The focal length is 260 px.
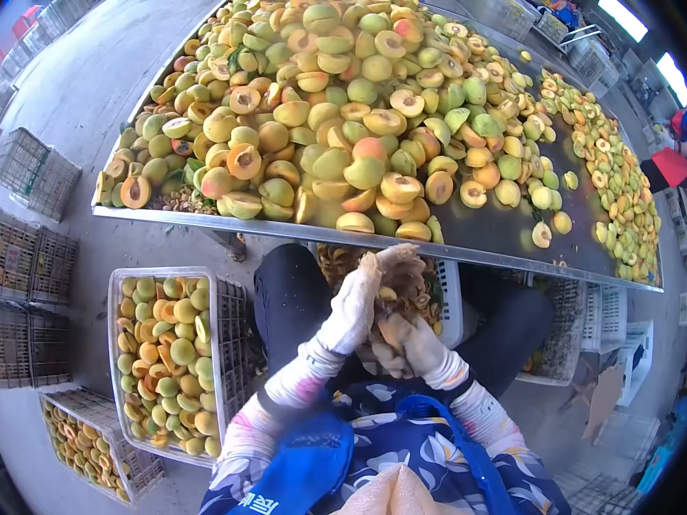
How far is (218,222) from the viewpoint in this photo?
0.396 m

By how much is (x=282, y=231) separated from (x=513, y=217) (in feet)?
1.669

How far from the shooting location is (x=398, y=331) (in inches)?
12.09

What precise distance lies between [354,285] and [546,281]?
102.6 cm

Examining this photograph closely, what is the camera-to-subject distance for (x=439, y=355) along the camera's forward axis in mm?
306

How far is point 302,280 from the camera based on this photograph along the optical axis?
0.427 m

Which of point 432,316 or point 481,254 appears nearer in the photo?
point 481,254

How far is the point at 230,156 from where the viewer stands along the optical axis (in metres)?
0.380

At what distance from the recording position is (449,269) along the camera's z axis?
2.012 ft

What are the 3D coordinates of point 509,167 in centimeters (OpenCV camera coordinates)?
(38.7, -20.3, 49.3)

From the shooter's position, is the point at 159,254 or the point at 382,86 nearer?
the point at 382,86

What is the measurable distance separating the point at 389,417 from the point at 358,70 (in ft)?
2.009

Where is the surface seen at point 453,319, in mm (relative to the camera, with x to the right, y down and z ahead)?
(271, 152, 594)

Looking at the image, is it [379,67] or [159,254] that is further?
[159,254]

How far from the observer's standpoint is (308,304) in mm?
424

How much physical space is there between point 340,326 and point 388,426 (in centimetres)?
17.3

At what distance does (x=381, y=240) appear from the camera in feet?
1.350

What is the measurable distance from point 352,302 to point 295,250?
19.6 centimetres

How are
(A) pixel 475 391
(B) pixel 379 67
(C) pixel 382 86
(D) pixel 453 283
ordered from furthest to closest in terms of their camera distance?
(D) pixel 453 283
(C) pixel 382 86
(B) pixel 379 67
(A) pixel 475 391

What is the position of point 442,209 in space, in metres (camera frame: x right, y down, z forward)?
(0.206, -0.097, 0.510)

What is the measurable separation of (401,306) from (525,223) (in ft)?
1.217

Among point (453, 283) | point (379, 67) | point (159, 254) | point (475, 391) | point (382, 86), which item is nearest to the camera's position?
point (475, 391)

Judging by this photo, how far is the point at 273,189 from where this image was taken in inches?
16.25
